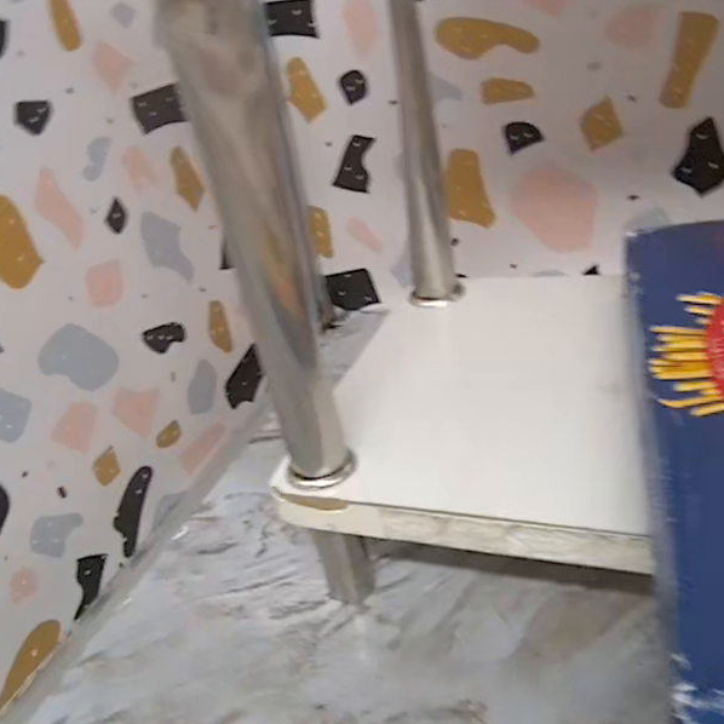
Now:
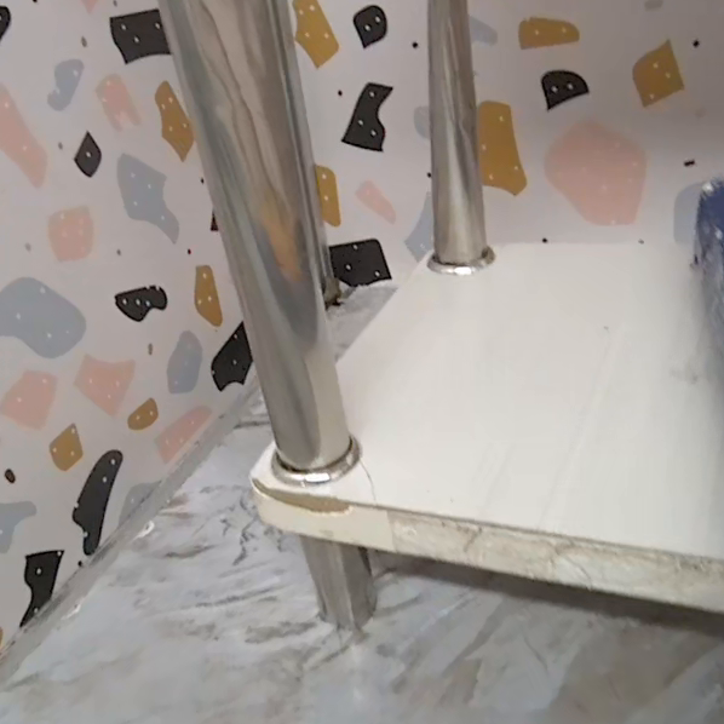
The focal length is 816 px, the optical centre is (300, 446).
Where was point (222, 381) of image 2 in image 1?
[234, 401]
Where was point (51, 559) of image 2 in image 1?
[97, 562]
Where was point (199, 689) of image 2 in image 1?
[235, 657]
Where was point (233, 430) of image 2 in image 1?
[247, 444]
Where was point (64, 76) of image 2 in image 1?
[95, 152]
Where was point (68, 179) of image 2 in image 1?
[101, 238]
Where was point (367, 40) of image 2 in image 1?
[351, 99]
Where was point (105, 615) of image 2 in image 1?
[153, 603]
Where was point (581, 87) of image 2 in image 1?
[537, 135]
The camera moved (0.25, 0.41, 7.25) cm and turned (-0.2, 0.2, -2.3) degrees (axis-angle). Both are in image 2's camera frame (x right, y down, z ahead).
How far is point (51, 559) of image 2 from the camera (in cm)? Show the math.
Same point in image 1: (97, 562)
Lens distortion: small, but non-square pixels can throw off triangulation
Depth ~ 42.8 cm
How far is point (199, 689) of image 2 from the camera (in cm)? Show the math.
Same point in image 1: (235, 657)
Lens distortion: small, but non-square pixels can throw off triangulation
Depth ~ 29.2 cm
